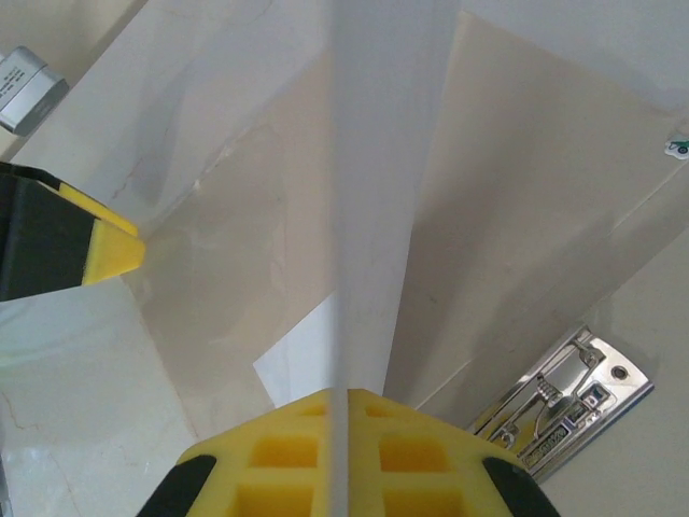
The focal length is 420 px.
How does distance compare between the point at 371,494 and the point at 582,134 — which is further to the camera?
the point at 582,134

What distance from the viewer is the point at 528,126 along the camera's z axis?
0.231m

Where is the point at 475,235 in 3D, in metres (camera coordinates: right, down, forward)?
(0.070, -0.012, 0.224)

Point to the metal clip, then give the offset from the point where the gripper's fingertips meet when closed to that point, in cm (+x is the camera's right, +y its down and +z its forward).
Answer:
(565,402), offset (9.5, 2.9, 8.8)

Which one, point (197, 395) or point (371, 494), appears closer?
point (371, 494)

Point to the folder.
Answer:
(379, 162)

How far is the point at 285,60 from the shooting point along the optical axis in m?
0.337

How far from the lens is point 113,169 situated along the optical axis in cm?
39.0

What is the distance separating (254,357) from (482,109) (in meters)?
0.201

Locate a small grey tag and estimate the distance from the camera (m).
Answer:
(20, 78), 0.230 m

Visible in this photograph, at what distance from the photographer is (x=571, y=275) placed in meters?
0.198

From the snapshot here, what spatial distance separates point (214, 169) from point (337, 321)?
0.167 metres

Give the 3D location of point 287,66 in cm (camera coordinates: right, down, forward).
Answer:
(-4.3, -15.2, 33.3)

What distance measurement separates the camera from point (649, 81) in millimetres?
212

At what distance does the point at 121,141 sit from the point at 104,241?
22.5 centimetres

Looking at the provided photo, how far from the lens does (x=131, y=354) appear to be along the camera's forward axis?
0.302 m

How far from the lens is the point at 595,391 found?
17.8 cm

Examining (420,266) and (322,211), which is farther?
(322,211)

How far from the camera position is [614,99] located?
21.6 centimetres

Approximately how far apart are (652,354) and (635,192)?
7.6cm
